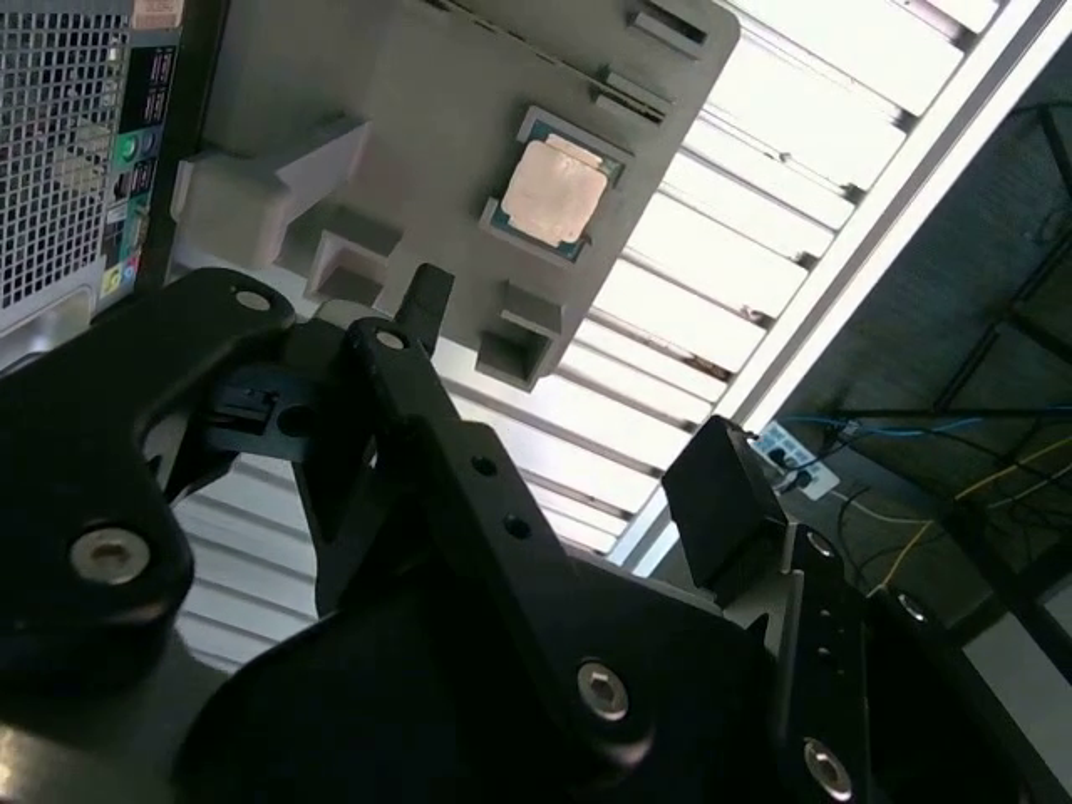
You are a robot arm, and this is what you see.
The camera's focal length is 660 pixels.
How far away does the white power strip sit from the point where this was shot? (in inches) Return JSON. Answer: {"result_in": 53.2}
